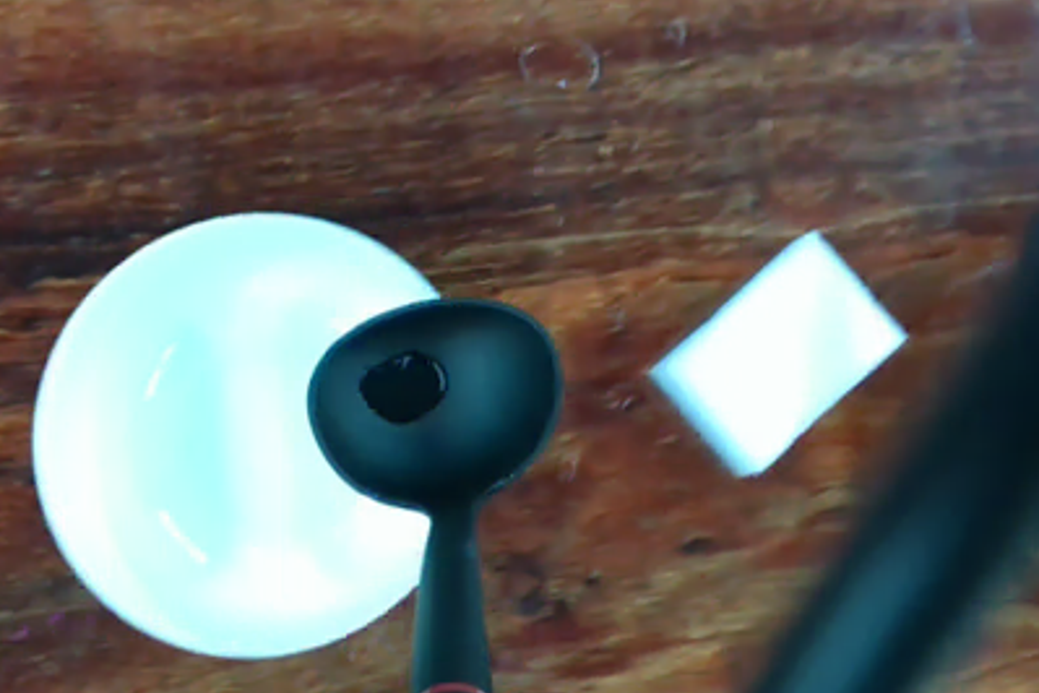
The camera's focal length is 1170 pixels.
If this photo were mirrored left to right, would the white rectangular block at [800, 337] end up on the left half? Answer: yes
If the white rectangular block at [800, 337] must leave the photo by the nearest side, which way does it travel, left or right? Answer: right
